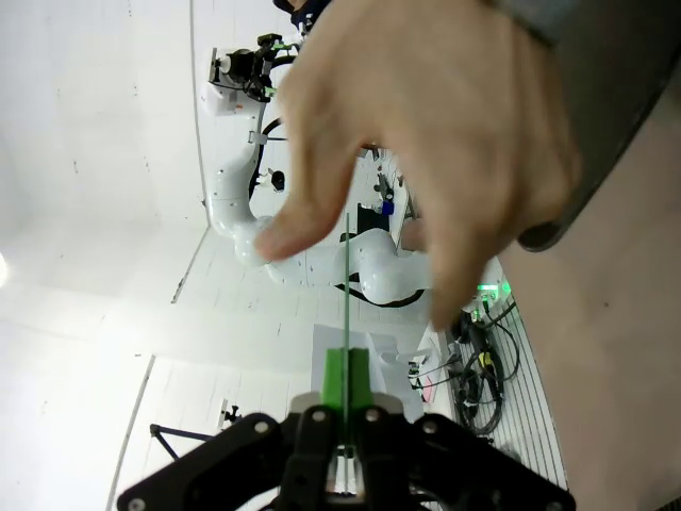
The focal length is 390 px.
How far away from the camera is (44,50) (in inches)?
90.81

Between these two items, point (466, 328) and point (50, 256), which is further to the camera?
point (50, 256)

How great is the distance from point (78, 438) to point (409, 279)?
259.1 centimetres

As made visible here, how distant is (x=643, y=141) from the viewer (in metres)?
0.335

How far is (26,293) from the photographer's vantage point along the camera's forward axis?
2.737 metres

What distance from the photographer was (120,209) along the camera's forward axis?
3585 millimetres

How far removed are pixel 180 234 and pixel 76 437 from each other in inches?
89.43

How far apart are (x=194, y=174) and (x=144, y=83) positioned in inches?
39.16

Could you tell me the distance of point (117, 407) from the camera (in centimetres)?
230.8

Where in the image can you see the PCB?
[347, 283]

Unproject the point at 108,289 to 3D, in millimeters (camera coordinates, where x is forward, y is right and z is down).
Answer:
(3023, -2108, 232)

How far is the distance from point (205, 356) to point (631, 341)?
291.4 centimetres

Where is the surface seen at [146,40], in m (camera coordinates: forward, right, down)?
(2.433, -1.565, -1.794)

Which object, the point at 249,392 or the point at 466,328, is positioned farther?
the point at 249,392

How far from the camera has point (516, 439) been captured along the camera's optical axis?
79.1 centimetres

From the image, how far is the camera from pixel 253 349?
2.973 metres

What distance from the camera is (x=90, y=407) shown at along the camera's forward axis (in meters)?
2.238

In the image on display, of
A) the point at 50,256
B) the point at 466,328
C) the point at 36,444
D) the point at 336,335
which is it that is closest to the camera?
the point at 466,328
